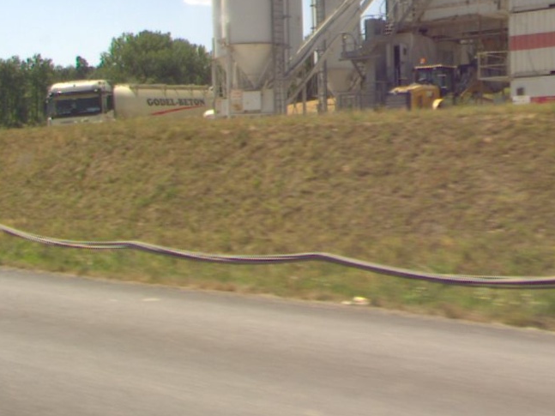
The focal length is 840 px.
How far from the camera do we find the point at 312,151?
52.2 feet

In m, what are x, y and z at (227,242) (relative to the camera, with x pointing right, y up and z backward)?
(-0.78, -0.54, -14.45)

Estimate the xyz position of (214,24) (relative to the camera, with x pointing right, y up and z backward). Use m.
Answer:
(-2.96, 8.60, -41.57)

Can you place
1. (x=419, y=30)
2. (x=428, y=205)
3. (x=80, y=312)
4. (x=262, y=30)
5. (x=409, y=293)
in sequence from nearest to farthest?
(x=80, y=312)
(x=409, y=293)
(x=428, y=205)
(x=262, y=30)
(x=419, y=30)

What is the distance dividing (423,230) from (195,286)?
374 centimetres

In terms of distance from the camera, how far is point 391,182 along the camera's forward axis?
46.3ft

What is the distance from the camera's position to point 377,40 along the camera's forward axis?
3854 centimetres

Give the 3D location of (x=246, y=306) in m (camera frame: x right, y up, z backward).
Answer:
(-0.29, -0.97, -8.95)

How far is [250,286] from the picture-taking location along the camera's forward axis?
1040cm

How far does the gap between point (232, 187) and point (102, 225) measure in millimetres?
2657

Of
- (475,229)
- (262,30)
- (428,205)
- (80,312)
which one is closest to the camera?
(80,312)

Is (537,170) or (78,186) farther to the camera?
(78,186)

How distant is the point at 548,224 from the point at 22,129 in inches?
648

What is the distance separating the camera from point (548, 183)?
12.3 metres

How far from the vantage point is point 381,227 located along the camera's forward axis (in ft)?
43.2

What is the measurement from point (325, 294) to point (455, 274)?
2.22 metres

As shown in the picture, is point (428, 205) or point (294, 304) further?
point (428, 205)

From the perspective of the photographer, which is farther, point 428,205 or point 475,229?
point 428,205

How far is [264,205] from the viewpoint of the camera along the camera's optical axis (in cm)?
1519

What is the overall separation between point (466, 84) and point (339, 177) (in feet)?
85.9

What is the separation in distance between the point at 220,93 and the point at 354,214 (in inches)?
1143

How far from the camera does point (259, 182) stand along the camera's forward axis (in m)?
16.0

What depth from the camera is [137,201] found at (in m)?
17.3
